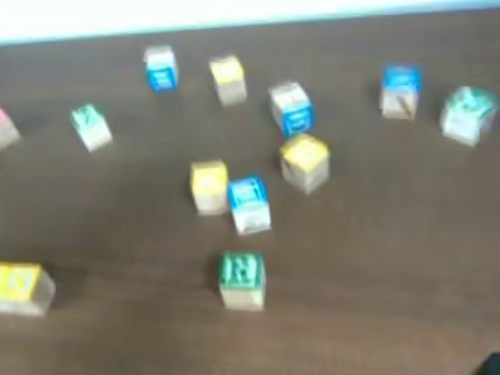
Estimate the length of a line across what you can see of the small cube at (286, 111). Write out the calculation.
Real size ~ 3.8 cm
Edges: (274, 118), (309, 100)
Size in pixels = sqrt((309 - 274)**2 + (118 - 100)**2) = 39 px
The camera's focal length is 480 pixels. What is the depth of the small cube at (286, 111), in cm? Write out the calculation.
Distance from the camera = focal length * real size / size in pixels = 480 * 3.8 / 39 = 46.8 cm
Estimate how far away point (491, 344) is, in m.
0.319
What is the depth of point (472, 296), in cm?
34.2
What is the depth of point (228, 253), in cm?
40.6
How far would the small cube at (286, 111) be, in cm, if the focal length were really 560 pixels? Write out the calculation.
Distance from the camera = focal length * real size / size in pixels = 560 * 3.8 / 39 = 54.6 cm
